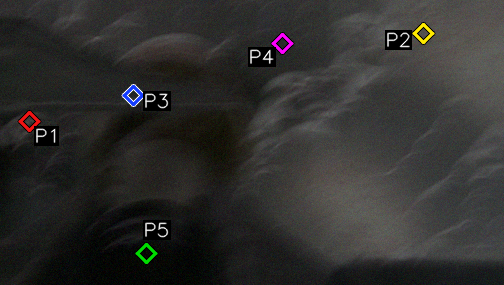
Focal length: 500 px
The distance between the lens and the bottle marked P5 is 0.11 metres.
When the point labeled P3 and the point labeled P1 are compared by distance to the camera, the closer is the point labeled P3.
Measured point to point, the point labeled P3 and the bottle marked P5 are 0.05 metres apart.
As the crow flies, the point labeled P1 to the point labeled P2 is 0.35 metres.
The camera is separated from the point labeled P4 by 0.37 metres.
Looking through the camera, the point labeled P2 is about 0.34 metres away.
